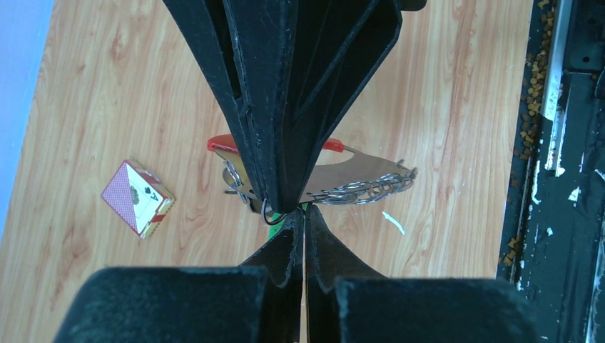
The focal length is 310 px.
Quick one: is the playing-card box under 0.04 meters wide? No
Say the depth of the playing-card box. Use a full sentence. In this image, the depth of the playing-card box is roughly 0.414 meters.
